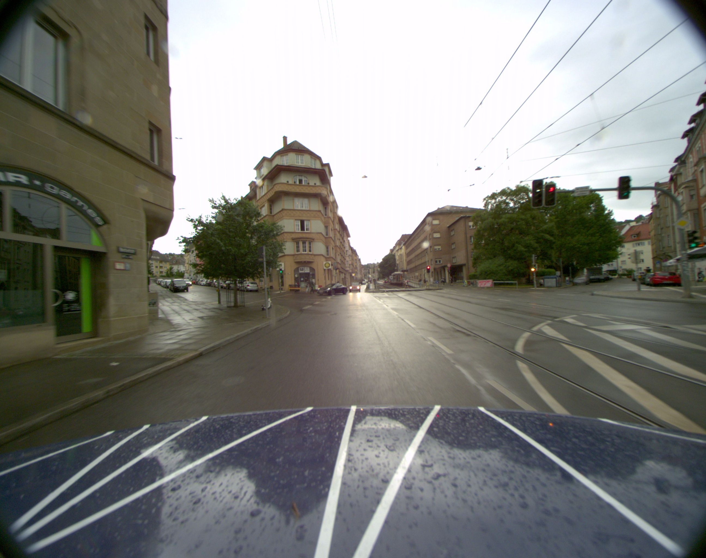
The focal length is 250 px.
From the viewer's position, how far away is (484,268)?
35260 millimetres

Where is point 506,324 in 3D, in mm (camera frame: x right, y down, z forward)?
(4996, 1413, 8160)

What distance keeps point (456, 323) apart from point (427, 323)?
1045mm

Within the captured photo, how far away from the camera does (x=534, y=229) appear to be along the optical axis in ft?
130

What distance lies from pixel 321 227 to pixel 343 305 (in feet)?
72.0

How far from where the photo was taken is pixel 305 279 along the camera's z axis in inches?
1399

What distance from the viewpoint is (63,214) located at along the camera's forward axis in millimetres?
5453

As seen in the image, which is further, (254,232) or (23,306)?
(254,232)

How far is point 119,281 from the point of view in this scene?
260 inches

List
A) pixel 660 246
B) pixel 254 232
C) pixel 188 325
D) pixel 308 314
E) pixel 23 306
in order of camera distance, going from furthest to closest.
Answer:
pixel 660 246 > pixel 254 232 > pixel 308 314 > pixel 188 325 > pixel 23 306

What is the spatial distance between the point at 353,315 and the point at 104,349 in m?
8.24

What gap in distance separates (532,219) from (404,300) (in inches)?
1219

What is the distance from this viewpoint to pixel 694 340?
5.43 m

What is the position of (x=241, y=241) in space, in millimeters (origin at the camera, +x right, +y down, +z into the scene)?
(-6108, -2196, 13446)

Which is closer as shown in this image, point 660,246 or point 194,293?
point 194,293

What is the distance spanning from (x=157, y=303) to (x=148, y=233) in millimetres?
3314

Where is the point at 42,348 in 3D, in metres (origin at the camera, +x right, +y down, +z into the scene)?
(-6.30, 1.34, 5.00)

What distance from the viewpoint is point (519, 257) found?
36461mm

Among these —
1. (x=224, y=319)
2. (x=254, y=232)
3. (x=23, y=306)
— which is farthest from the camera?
(x=254, y=232)

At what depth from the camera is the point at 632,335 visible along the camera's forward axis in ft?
20.3

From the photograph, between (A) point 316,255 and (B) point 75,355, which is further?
(A) point 316,255

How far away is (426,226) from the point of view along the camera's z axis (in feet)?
226

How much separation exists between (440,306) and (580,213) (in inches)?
2292
